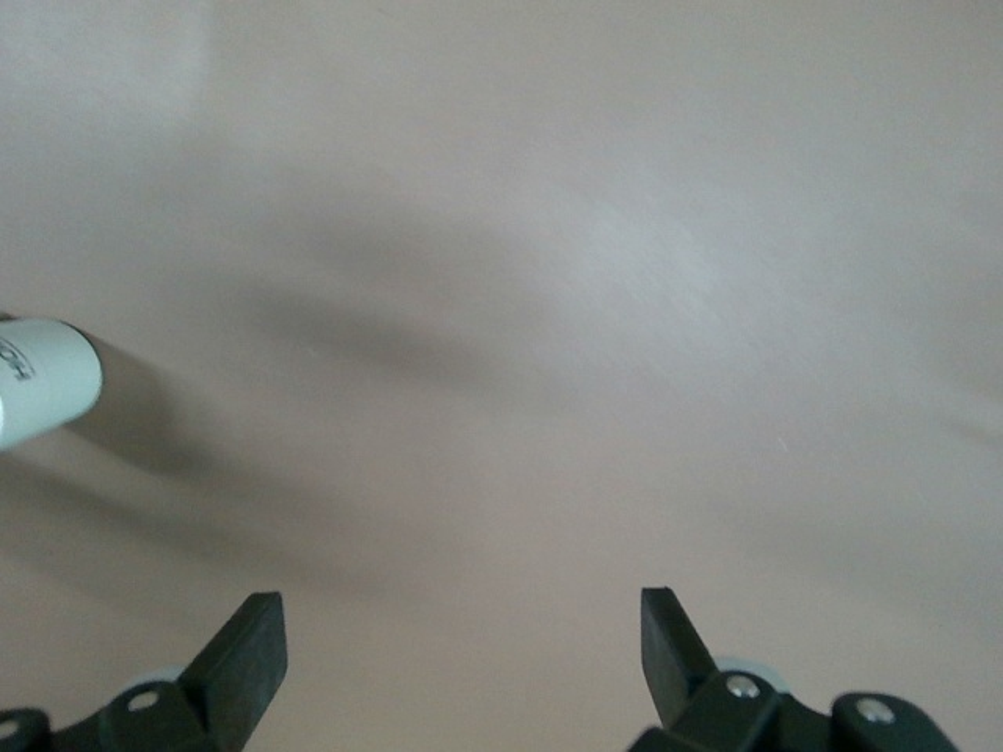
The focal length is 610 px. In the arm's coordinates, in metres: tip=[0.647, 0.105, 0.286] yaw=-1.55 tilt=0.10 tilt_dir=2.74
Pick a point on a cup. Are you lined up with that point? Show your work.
Cup: pixel (50, 367)
Spot straight below the gripper: (502, 379)
Gap right in the picture ~ -0.298 m
Gap up in the picture ~ 0.022 m
Picture right, in the arm's axes = (cos(yaw), sin(yaw)) = (cos(-1.55), sin(-1.55)) = (0.021, -1.000)
Picture up, in the arm's axes = (-sin(yaw), cos(yaw)) = (1.000, 0.021)
Move = gap right * picture right + gap up * picture up = -0.298 * (0.021, -1.000) + 0.022 * (1.000, 0.021) = (0.016, 0.298) m
New position = tip + move = (0.647, 0.105) + (0.016, 0.298) = (0.663, 0.403) m
Length of the move = sqrt(0.016**2 + 0.298**2) = 0.298 m
Lined up (within 0.02 m)? 0.298 >= 0.02, so no
